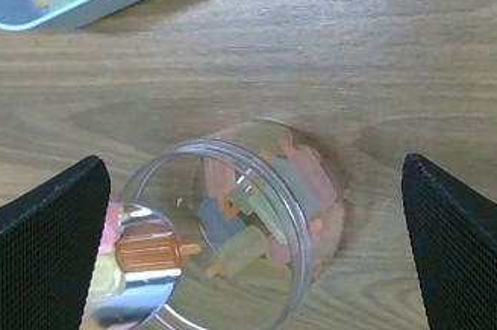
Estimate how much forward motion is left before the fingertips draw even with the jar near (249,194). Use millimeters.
51

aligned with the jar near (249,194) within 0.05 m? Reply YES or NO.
NO

